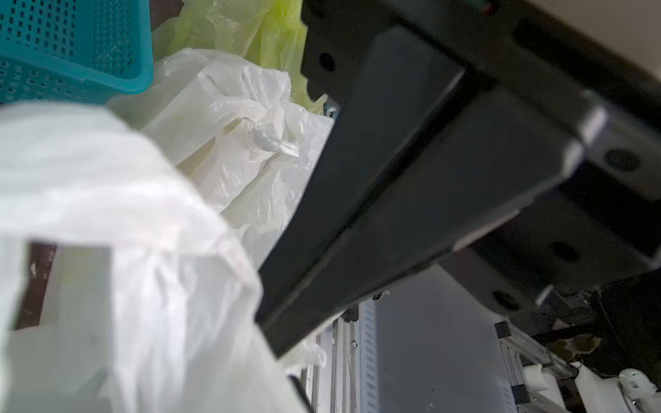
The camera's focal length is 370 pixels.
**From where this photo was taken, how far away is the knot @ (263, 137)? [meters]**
approximately 0.334 meters

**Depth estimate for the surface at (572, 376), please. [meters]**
approximately 1.039 meters

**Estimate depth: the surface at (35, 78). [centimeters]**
approximately 26.9 centimeters

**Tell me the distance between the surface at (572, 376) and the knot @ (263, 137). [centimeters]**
approximately 102.0 centimeters

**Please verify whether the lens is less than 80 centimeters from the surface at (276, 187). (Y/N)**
Y

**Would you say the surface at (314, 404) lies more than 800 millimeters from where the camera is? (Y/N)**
N

